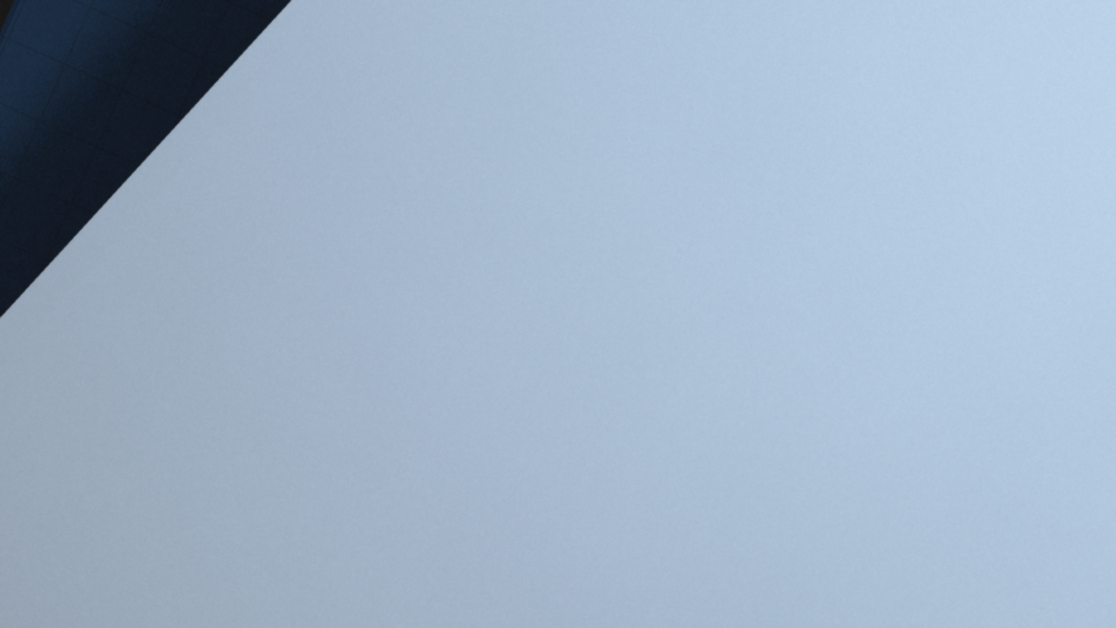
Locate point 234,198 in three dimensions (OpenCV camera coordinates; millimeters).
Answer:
(-39, -14, 323)

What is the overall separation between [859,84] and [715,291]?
3.1cm

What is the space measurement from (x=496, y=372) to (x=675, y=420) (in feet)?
0.07

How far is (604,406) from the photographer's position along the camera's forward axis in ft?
1.06

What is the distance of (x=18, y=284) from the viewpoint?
764 mm

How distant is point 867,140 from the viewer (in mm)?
323

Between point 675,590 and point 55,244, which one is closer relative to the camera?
point 675,590

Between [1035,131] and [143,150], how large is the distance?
1.557 feet

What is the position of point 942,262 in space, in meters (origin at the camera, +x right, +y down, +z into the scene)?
(0.047, -0.006, 0.323)

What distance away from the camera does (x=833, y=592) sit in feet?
1.06

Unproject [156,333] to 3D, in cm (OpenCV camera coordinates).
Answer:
(-4.9, 0.2, 32.4)

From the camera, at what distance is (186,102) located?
76.2 centimetres

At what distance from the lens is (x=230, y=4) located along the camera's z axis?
0.76 meters

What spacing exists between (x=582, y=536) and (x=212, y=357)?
0.165 ft

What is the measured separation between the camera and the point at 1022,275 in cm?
32.3

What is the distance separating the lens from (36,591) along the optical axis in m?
0.33

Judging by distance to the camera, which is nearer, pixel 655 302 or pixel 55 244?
pixel 655 302

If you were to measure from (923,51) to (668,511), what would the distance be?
0.06m

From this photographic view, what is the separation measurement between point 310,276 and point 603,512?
4.6 centimetres

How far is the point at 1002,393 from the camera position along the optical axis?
1.063 feet

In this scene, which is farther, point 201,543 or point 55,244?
point 55,244
